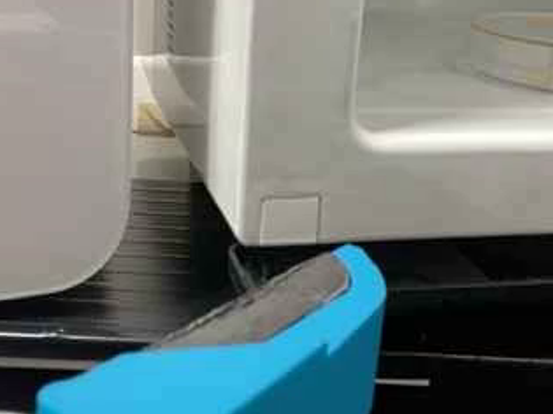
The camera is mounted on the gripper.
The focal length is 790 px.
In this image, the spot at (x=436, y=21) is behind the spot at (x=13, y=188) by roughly two hundred thirty-eight millimetres.
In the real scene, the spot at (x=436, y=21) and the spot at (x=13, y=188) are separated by three hundred sixteen millimetres, point to point.
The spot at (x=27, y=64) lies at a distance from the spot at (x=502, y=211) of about one hundred fifty-five millimetres.
